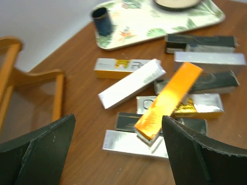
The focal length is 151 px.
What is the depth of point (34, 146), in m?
0.081
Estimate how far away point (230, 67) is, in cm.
38.1
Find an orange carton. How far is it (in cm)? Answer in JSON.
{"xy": [170, 99], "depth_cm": 28.6}
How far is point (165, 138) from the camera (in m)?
0.136
